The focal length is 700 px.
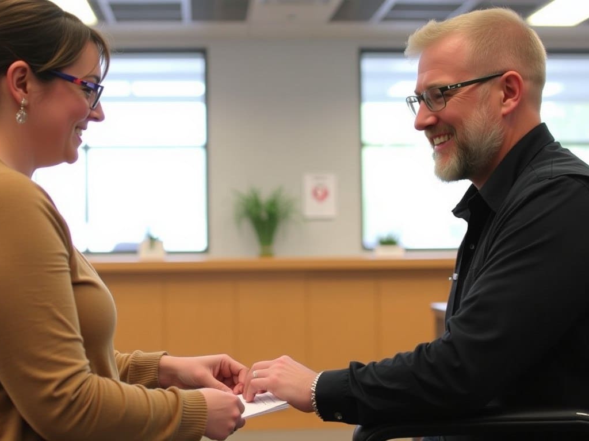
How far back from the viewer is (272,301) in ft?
11.3

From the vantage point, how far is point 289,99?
727cm

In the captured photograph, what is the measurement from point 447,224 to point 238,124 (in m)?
2.44

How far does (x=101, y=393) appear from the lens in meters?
0.96

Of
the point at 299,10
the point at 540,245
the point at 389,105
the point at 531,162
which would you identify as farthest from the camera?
the point at 389,105

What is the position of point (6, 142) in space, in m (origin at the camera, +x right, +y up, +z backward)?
(-0.43, 0.12, -1.04)

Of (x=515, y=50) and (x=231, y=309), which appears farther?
(x=231, y=309)

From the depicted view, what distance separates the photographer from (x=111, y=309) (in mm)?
1081

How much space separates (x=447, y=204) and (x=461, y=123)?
6.15 meters

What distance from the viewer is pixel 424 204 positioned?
7420mm

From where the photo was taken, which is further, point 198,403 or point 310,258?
point 310,258

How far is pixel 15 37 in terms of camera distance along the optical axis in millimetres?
1010

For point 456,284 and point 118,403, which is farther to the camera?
point 456,284

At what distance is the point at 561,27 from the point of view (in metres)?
7.07

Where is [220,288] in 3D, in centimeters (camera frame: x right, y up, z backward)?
(-36, -33, -342)

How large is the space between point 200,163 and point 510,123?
19.7ft

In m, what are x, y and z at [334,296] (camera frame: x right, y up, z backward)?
(0.20, -0.37, -3.45)

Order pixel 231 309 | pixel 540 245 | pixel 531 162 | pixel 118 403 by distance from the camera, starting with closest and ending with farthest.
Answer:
pixel 118 403
pixel 540 245
pixel 531 162
pixel 231 309

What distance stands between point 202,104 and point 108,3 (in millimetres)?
1491

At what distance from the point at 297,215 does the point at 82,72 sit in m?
6.20

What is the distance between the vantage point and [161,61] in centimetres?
732

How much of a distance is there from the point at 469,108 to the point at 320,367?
2237 mm

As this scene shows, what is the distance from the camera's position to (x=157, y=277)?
3398 millimetres
